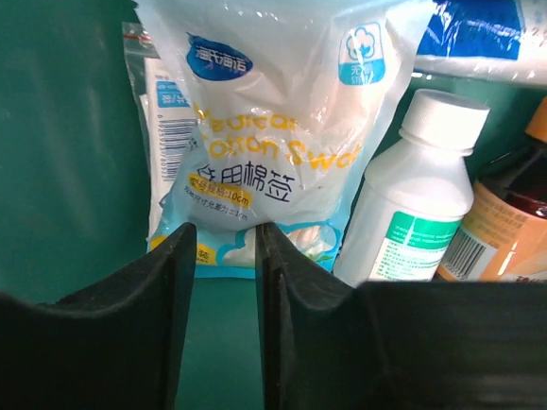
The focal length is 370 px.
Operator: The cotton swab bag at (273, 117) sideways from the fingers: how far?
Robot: Roughly 1.7 centimetres right.
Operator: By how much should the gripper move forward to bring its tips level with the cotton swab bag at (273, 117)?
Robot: Approximately 1.1 centimetres.
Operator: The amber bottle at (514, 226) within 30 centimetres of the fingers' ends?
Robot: Yep.
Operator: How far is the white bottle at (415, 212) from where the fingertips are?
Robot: 7.7 centimetres from the fingertips.
